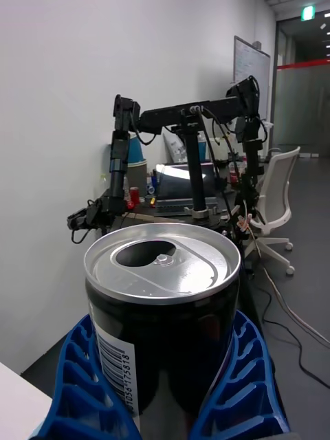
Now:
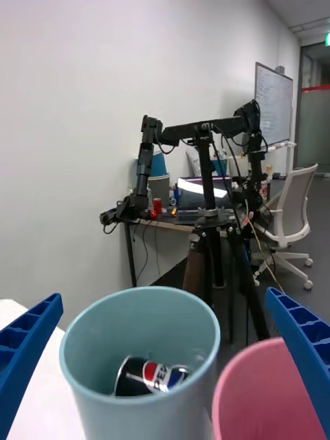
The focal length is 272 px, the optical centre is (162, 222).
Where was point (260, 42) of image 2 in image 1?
[237, 14]
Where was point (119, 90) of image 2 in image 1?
[86, 64]
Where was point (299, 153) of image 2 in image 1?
[274, 134]
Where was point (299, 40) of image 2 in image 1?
[275, 14]
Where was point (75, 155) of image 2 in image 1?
[38, 141]
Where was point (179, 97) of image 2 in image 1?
[154, 73]
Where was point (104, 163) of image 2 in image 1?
[73, 150]
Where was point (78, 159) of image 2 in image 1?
[42, 146]
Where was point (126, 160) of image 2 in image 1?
[99, 145]
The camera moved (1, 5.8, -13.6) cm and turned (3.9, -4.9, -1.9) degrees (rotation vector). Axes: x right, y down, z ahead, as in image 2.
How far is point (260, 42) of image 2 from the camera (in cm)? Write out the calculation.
Match in image 1: (237, 14)
Lens distortion: too large to triangulate
Depth by eye ≈ 366.5 cm
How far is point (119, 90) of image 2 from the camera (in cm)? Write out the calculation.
Match in image 1: (86, 64)
Lens distortion: small
Without the rotation = (86, 64) rotated by (-3.9, 4.9, 1.9) degrees = (117, 89)
Parallax in x = 117 - 119 = -2 px, too small to triangulate
Depth by eye ≈ 174.1 cm
